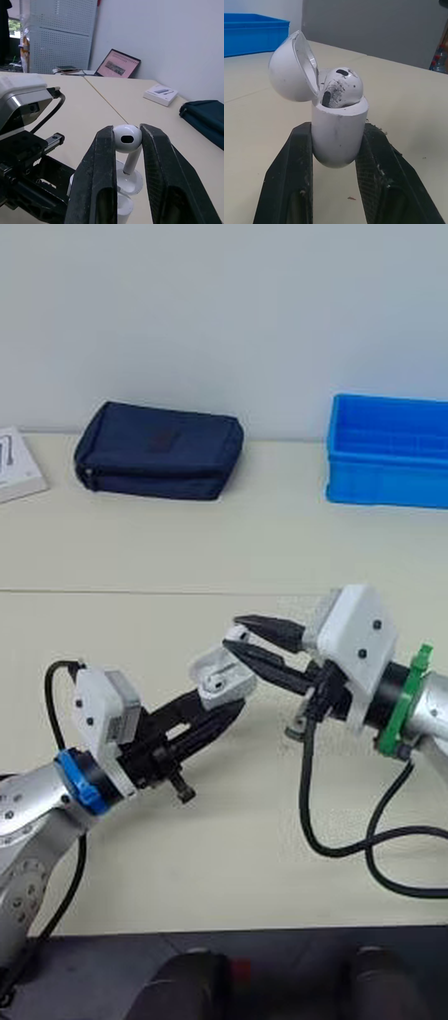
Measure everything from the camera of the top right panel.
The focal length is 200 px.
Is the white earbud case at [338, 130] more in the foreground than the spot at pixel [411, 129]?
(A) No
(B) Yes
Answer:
(B) Yes
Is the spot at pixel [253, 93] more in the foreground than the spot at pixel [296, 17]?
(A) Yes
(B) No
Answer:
(A) Yes
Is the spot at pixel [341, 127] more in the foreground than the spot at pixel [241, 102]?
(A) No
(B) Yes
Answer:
(B) Yes
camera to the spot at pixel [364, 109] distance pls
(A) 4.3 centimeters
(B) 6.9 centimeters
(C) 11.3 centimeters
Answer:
(B) 6.9 centimeters
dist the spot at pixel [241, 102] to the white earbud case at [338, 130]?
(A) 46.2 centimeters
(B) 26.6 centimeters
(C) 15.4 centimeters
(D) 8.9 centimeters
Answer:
(B) 26.6 centimeters
